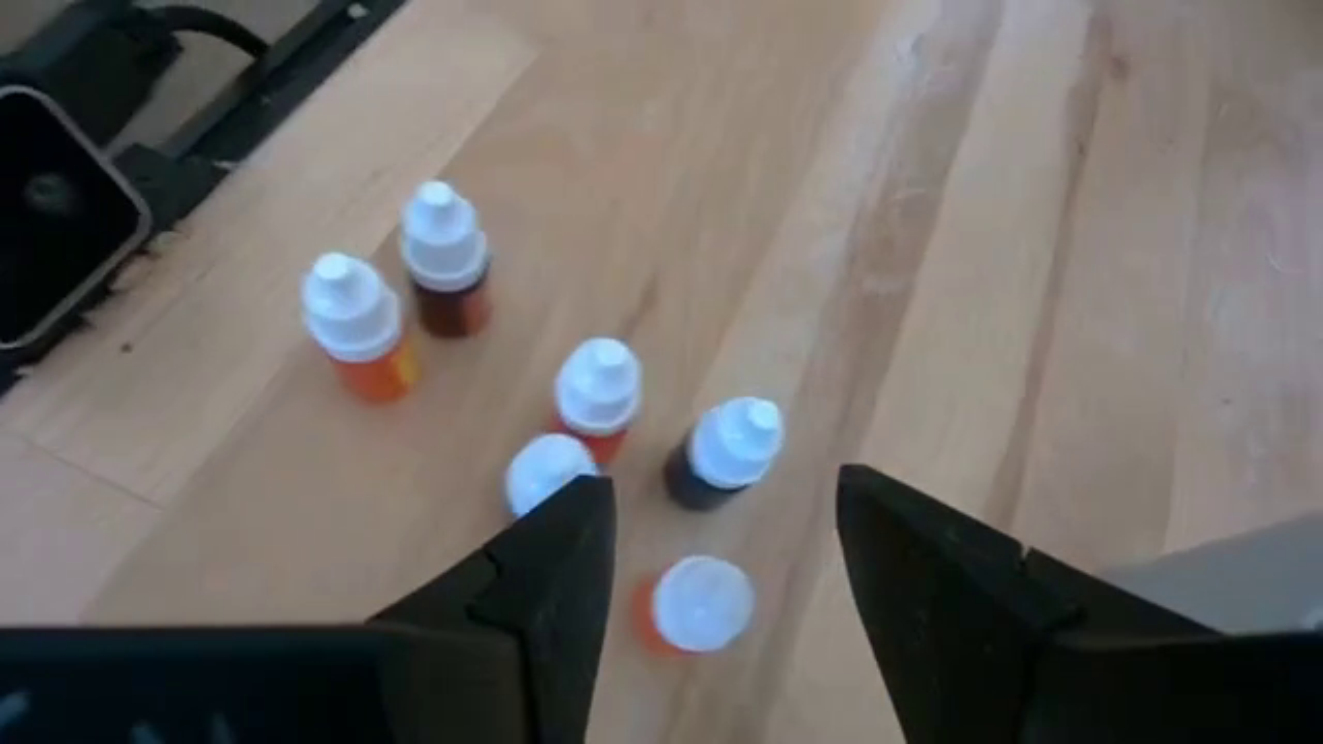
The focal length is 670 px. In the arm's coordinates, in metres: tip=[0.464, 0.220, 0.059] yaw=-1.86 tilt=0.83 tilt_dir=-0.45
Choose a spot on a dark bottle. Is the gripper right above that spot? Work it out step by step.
Dark bottle: pixel (728, 449)
Going straight down, the gripper lands at: (665, 557)
Gap right in the picture ≈ 0.005 m
Gap up in the picture ≈ 0.014 m
Picture right, in the arm's axes = (cos(yaw), sin(yaw)) = (cos(-1.86), sin(-1.86)) = (-0.285, -0.958)
Picture up, in the arm's axes = (-sin(yaw), cos(yaw)) = (0.958, -0.285)
Move = gap right × picture right + gap up × picture up = 0.005 × (-0.285, -0.958) + 0.014 × (0.958, -0.285) = (0.012, -0.009) m
Target = tip + move = (0.464, 0.220) + (0.012, -0.009) = (0.476, 0.211) m
Length of the move = √(0.012² + (-0.009)²) = 0.015 m
Lined up (within 0.02 m)? 0.015 < 0.02, so yes
